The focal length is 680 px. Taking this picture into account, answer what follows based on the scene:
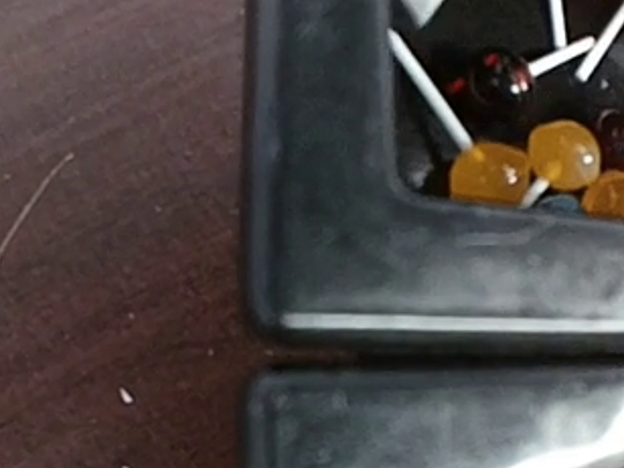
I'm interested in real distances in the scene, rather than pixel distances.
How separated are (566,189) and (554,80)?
1.08 inches

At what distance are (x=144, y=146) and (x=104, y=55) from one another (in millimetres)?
36

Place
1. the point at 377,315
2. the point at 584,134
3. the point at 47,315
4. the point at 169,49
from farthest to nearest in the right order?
the point at 169,49, the point at 47,315, the point at 584,134, the point at 377,315

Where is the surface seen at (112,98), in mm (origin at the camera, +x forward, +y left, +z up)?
(214, 64, 45)

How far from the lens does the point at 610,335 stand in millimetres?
52

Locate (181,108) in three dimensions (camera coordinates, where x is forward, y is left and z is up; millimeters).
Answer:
(219, 42, 42)

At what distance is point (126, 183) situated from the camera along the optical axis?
8.21 inches

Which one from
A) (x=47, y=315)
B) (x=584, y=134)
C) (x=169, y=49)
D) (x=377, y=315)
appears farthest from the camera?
(x=169, y=49)

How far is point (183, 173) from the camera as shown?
21.4cm

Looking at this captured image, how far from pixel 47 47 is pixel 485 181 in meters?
0.159

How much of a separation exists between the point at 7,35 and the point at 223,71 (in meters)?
0.075

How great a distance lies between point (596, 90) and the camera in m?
0.142

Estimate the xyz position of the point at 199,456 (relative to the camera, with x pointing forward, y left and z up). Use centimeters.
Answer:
(19.3, 3.4, -6.6)

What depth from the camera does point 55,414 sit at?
18.5 centimetres

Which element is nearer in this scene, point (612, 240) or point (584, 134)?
point (612, 240)

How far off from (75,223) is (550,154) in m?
0.140

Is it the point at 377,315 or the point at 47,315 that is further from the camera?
the point at 47,315

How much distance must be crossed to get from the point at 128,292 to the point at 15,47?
0.306 ft

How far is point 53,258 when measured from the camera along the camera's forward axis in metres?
0.197

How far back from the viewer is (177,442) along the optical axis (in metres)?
0.193

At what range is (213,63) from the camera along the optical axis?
0.742 ft

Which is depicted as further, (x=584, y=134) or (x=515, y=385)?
(x=584, y=134)

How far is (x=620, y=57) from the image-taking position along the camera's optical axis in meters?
0.145
